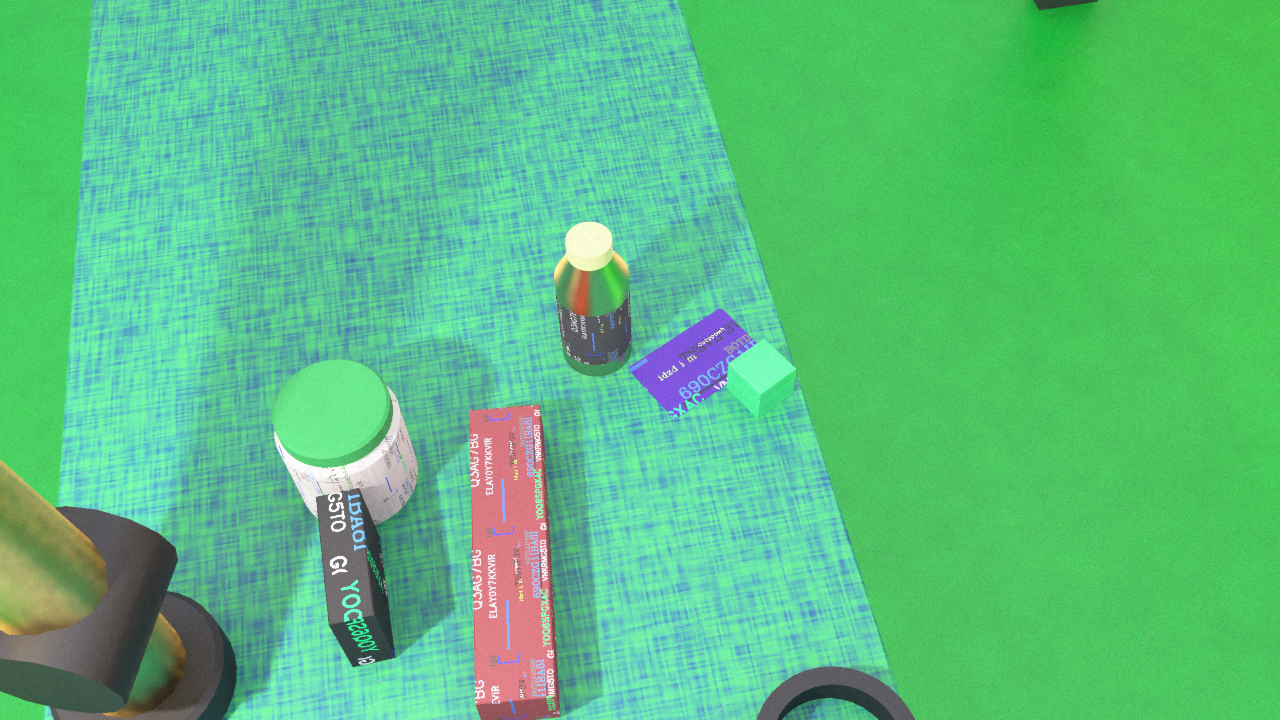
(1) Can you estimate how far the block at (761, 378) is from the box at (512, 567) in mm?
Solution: 212 mm.
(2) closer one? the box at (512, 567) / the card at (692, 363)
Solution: The box.
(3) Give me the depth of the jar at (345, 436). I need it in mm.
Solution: 764 mm.
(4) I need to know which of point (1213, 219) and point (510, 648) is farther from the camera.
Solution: Point (1213, 219).
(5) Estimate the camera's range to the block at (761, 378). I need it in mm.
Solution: 857 mm.
